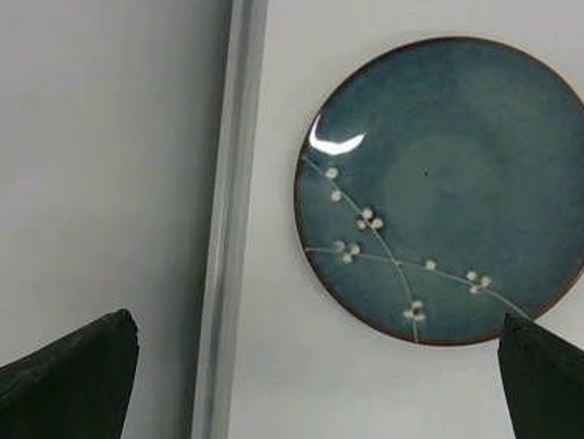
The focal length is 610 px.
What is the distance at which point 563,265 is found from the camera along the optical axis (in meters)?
0.377

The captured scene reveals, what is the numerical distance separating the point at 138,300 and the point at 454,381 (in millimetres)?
264

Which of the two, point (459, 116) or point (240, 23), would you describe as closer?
point (459, 116)

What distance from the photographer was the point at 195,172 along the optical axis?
0.563 metres

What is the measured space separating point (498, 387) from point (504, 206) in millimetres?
125

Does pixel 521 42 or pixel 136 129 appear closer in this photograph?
pixel 521 42

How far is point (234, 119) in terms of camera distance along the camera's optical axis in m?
0.520

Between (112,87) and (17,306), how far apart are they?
17.5cm

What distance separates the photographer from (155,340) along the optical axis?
529mm

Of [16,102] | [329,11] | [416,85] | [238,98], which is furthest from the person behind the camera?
[238,98]

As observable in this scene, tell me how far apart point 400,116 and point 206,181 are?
21.2 centimetres

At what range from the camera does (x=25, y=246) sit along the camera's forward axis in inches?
16.15

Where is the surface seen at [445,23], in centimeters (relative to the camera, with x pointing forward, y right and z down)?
(44.6, 11.4, -14.4)

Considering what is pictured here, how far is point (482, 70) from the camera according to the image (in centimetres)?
41.3

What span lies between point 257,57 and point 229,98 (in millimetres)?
45

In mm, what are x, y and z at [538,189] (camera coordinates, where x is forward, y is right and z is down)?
(396, 166, -21)

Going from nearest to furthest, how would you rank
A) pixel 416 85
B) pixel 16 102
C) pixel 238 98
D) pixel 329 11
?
pixel 16 102 → pixel 416 85 → pixel 329 11 → pixel 238 98

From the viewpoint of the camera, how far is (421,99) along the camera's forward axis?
1.416ft

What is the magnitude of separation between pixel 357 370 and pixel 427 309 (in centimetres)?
7.1

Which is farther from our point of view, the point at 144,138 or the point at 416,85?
the point at 144,138

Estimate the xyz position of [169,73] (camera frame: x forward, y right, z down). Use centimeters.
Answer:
(53.0, -10.3, -12.3)

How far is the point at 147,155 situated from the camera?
1.690 feet

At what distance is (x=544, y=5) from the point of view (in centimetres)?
42.2
